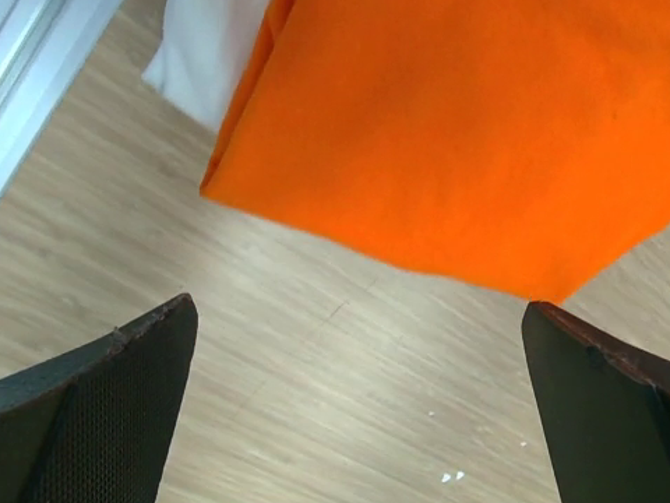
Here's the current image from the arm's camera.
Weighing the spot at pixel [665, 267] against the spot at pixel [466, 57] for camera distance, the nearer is the spot at pixel [466, 57].
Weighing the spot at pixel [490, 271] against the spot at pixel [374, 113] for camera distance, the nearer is the spot at pixel [374, 113].
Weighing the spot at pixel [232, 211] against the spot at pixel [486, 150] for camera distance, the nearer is the spot at pixel [486, 150].
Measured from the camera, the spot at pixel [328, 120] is 20.5 cm away.
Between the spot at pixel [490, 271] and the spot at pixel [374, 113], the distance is 10.8 cm.
